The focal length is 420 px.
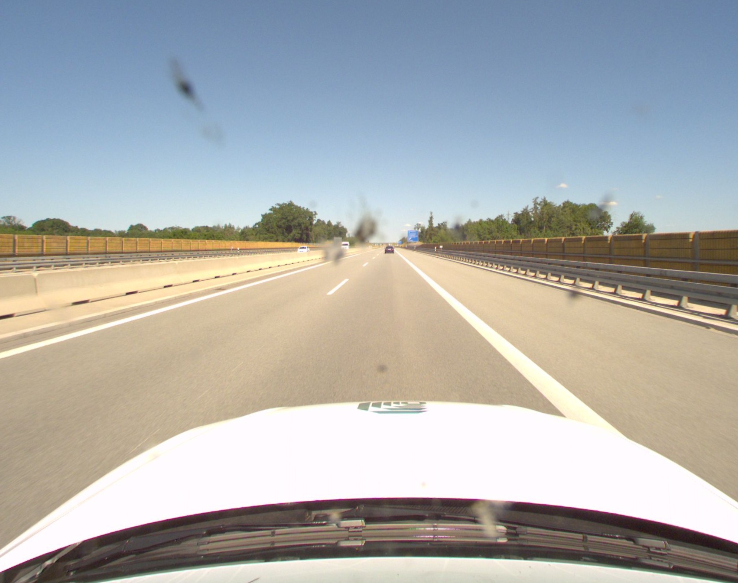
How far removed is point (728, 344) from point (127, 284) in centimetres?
1375

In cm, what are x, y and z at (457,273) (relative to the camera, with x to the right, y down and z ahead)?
(457, -91, 2138)

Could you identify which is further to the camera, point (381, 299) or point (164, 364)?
point (381, 299)

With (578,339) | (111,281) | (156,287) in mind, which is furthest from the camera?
(156,287)

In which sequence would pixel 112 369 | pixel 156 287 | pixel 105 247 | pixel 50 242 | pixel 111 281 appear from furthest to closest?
pixel 105 247
pixel 50 242
pixel 156 287
pixel 111 281
pixel 112 369

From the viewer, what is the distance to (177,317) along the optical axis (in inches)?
374

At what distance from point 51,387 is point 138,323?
411 cm

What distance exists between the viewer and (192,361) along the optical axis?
5.88m

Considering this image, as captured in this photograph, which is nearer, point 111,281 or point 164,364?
point 164,364

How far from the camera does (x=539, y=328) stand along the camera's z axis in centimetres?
753

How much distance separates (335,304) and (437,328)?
12.8ft

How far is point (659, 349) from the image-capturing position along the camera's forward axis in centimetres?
587

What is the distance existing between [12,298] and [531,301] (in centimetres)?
1164

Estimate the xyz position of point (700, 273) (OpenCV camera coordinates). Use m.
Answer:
(7.00, -0.37, 8.57)

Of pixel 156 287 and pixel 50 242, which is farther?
pixel 50 242

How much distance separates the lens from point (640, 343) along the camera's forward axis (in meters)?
6.27

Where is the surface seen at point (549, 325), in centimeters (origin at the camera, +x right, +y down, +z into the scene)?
(334, 62, 770)

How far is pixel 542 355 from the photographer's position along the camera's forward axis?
18.7 ft

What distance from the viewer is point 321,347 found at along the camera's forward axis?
6.43m

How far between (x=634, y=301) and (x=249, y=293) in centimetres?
1107

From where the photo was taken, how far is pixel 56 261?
27.1 m

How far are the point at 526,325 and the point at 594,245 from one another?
31.9 ft

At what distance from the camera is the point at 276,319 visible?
8.92 metres
